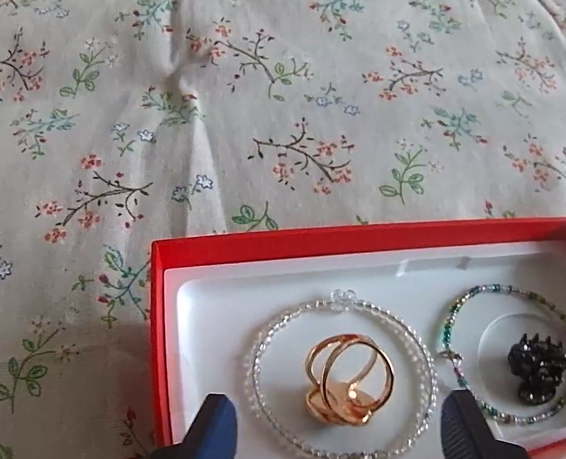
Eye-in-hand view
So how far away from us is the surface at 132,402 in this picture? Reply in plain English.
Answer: The depth is 6.8 in.
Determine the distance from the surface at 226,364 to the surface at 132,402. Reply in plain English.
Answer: approx 2.0 in
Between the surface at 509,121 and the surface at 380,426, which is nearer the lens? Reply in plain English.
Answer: The surface at 380,426 is closer.
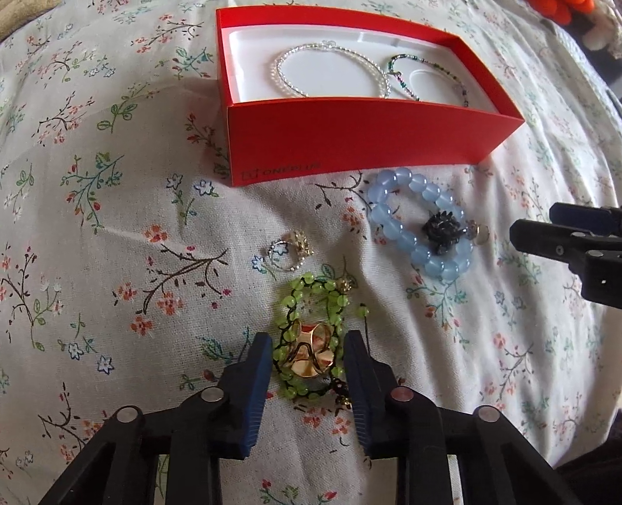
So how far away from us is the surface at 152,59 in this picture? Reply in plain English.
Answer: The depth is 5.8 in.
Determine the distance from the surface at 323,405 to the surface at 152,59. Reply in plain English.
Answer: approx 10.0 in
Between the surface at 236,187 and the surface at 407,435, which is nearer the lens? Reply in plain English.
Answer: The surface at 407,435 is closer.
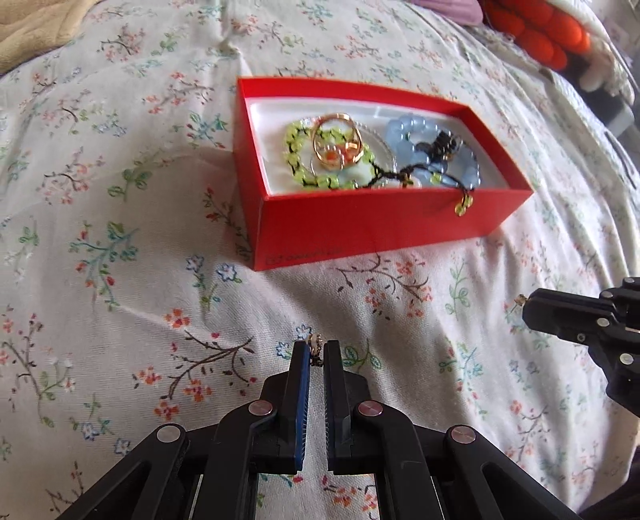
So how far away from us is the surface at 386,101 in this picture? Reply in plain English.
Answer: The depth is 6.9 in.
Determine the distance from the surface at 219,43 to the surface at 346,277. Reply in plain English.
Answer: approx 11.0 in
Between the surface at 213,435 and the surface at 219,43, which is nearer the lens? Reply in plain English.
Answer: The surface at 213,435 is closer.
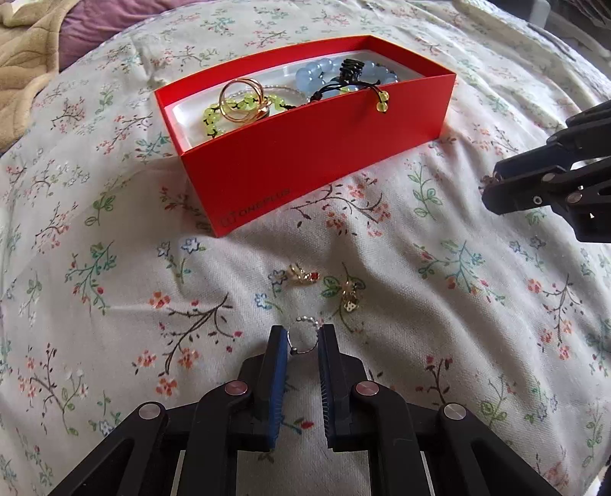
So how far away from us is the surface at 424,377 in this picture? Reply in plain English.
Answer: The depth is 4.3 in.
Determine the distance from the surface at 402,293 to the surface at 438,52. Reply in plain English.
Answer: approx 13.5 in
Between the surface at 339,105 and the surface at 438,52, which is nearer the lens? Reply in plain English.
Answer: The surface at 339,105 is closer.
